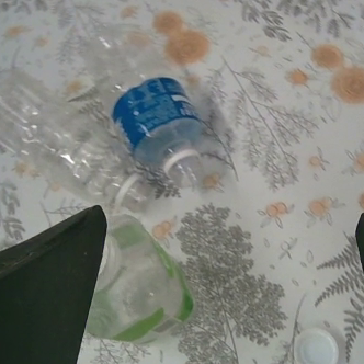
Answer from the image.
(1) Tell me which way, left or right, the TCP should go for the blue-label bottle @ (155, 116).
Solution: Left
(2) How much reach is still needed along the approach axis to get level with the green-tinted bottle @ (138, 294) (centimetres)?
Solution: 1.5 cm
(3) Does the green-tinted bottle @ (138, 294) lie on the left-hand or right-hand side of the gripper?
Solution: Left
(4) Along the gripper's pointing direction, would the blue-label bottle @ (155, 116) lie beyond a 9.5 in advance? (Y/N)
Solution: N
